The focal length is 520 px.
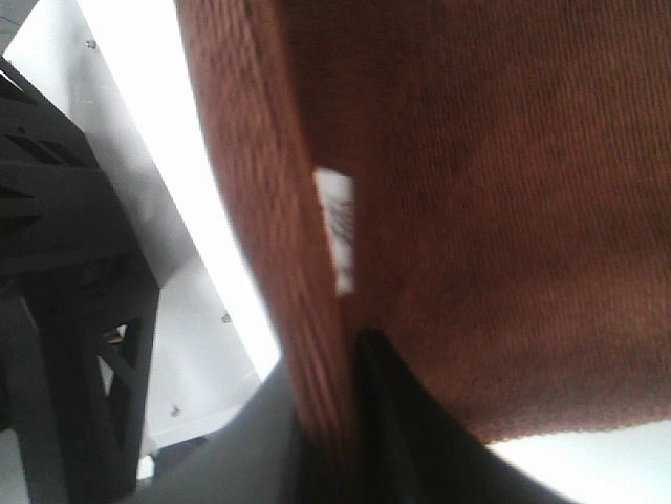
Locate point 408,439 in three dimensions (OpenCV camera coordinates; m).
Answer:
(0.010, 0.029, 0.075)

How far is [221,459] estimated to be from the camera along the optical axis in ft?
0.229

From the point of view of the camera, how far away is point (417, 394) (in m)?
0.089

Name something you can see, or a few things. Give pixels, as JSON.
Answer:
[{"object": "small white label", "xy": [336, 227]}, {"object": "towel", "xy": [472, 209]}]

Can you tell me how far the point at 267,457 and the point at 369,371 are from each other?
0.032 meters

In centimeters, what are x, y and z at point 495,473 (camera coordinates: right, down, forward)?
(2.0, 3.0, 6.7)

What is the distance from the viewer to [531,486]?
0.208 feet

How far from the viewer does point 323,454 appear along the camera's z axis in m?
0.086

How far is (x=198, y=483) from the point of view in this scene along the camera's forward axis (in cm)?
6.3

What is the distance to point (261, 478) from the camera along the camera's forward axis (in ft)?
0.213

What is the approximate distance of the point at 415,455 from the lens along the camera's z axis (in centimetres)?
7.1

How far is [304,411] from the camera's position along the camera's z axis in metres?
0.084

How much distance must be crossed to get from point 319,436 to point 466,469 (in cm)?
2.7

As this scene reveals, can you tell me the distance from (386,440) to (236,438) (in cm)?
2.2

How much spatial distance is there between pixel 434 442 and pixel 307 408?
0.022 metres
